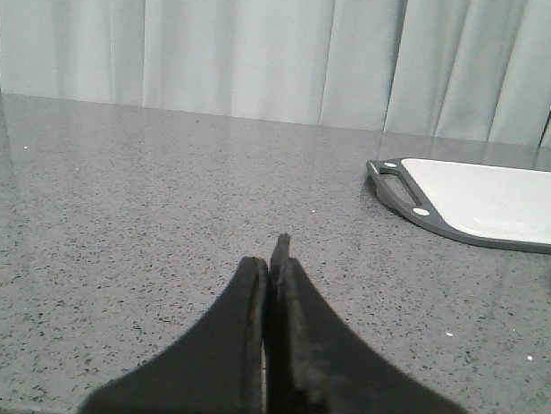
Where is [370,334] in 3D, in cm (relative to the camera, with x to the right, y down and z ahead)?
(5.5, 7.4, 26.0)

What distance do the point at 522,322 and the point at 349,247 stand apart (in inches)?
5.03

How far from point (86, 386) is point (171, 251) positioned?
0.420 ft

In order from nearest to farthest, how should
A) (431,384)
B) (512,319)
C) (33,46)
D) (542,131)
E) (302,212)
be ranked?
(431,384) < (512,319) < (302,212) < (33,46) < (542,131)

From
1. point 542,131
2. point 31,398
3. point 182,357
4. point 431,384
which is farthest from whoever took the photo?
point 542,131

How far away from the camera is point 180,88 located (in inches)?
29.88

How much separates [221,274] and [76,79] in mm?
609

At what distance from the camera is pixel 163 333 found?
0.245m

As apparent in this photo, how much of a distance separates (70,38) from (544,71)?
2.610 feet

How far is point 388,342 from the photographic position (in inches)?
10.06

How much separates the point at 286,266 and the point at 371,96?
0.697 m

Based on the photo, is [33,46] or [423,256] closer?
[423,256]

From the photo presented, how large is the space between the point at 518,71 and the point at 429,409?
2.696 ft

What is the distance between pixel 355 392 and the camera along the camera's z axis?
0.062m

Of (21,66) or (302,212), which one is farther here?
(21,66)

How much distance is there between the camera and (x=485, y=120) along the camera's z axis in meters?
0.775

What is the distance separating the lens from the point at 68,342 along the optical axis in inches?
9.11

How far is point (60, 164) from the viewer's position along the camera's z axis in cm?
47.1

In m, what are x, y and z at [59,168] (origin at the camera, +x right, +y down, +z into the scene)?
(-0.226, -0.040, 0.460)

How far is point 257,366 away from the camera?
0.076m

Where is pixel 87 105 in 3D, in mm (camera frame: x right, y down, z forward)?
(-322, -175, 748)

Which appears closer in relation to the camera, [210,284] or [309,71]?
[210,284]

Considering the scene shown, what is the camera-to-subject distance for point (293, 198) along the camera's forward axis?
1.462 feet
